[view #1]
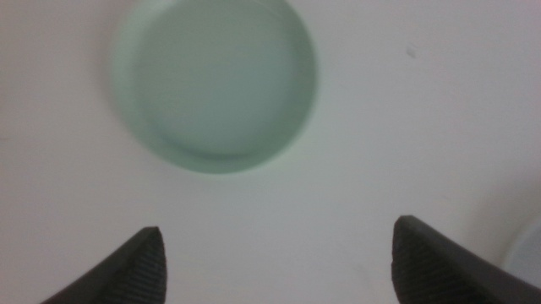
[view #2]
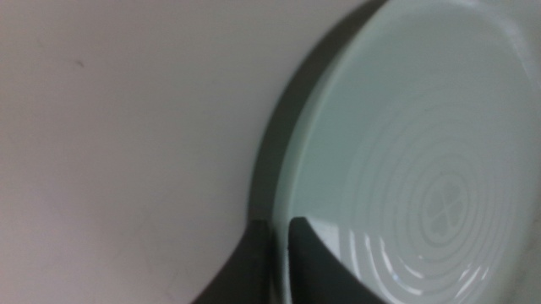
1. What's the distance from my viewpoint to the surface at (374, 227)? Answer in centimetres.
16.3 cm
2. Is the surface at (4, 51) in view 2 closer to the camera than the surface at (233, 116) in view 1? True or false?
true
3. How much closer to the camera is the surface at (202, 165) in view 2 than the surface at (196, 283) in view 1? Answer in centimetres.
18.2 cm
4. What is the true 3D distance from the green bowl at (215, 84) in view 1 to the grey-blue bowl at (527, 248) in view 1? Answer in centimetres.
31.5 cm
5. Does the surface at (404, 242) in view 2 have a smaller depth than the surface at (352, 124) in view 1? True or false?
true
